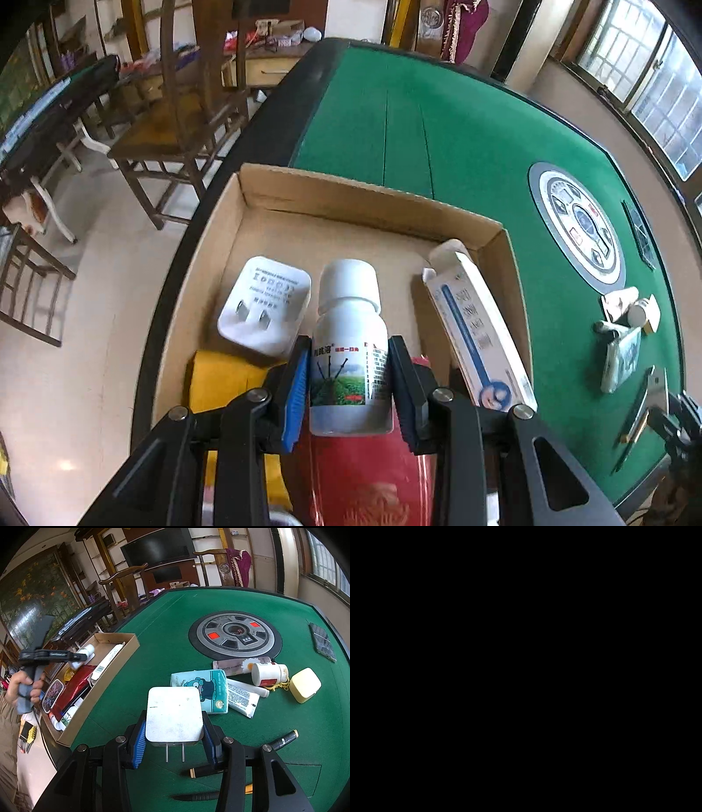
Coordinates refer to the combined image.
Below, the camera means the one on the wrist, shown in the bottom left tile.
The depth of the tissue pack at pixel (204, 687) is 16.9 centimetres.
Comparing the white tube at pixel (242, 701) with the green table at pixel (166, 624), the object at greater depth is the green table.
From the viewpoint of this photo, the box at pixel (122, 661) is 29.5 centimetres away.
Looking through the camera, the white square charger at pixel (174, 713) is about 10.4 centimetres away.
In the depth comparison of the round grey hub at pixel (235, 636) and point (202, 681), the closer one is point (202, 681).
